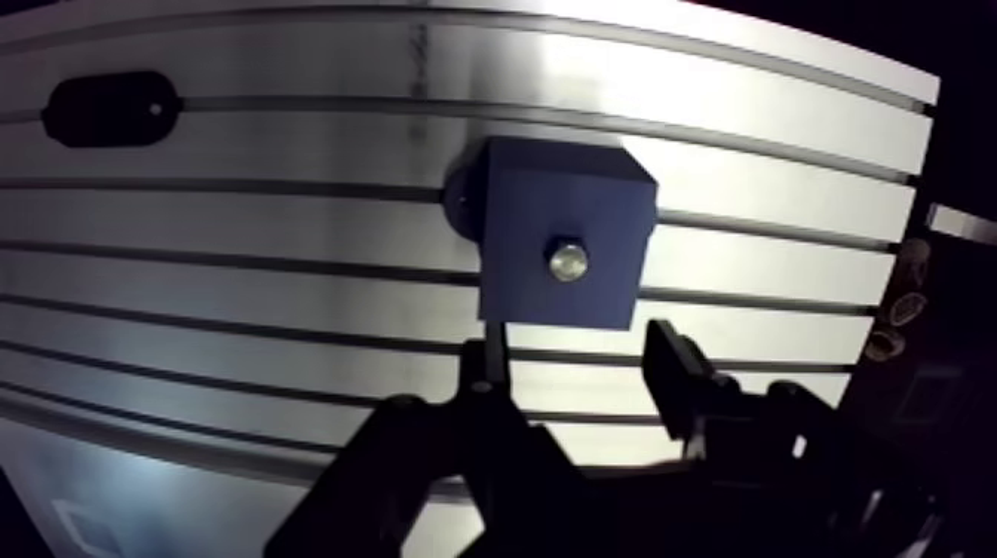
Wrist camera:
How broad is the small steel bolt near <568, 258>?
approx. 1.7 centimetres
